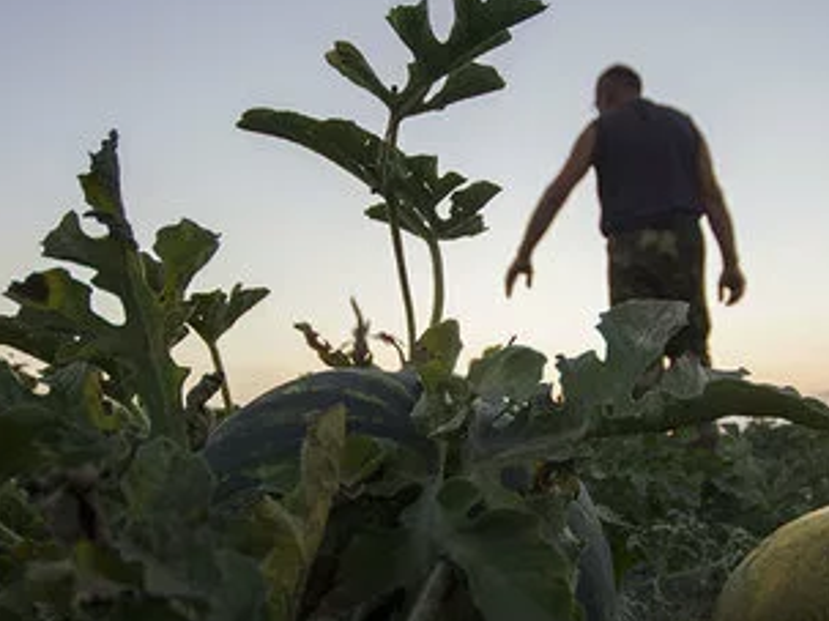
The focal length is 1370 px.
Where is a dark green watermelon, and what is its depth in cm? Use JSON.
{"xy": [389, 417], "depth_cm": 89.8}
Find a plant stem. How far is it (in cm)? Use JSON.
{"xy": [395, 222], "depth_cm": 102.8}
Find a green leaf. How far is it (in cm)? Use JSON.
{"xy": [720, 406], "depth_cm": 85.6}
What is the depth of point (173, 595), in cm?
63.8
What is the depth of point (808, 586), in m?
0.850
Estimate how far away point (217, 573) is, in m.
0.661
